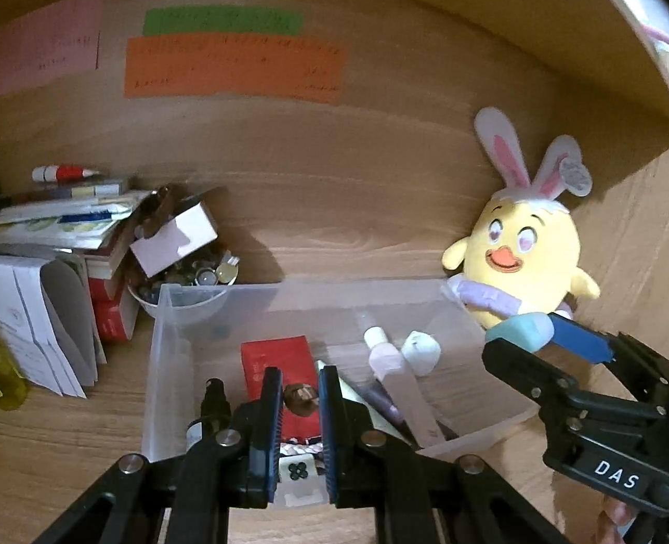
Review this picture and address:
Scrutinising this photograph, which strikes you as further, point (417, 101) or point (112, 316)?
point (417, 101)

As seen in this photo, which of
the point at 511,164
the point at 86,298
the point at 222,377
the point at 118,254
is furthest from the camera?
the point at 511,164

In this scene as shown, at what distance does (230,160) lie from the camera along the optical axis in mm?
284

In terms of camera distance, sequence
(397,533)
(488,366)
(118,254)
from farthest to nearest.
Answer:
(118,254) > (488,366) > (397,533)

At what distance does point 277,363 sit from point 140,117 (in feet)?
0.835

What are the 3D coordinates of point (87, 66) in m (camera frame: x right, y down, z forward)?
(-0.216, -0.198, 0.179)

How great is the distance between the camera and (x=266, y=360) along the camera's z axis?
236mm

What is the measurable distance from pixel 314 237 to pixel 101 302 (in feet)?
0.764

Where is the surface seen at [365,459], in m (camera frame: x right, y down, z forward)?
(0.009, 0.046, 0.069)

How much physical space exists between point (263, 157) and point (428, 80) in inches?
7.64

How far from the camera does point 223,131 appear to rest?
0.266m

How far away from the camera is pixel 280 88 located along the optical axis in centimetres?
25.9

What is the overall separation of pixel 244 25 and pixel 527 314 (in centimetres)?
31.2

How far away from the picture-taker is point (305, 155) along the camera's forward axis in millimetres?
304

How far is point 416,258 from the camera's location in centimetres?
42.0

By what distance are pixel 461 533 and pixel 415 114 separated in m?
0.349

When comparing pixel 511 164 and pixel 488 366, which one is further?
pixel 511 164

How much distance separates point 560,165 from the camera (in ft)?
1.016

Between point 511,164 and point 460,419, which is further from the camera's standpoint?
point 511,164

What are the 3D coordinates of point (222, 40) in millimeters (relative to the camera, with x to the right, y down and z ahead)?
(-91, -209, 216)

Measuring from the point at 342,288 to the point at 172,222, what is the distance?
0.151 m

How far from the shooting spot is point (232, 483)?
0.194ft

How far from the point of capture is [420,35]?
0.256 m
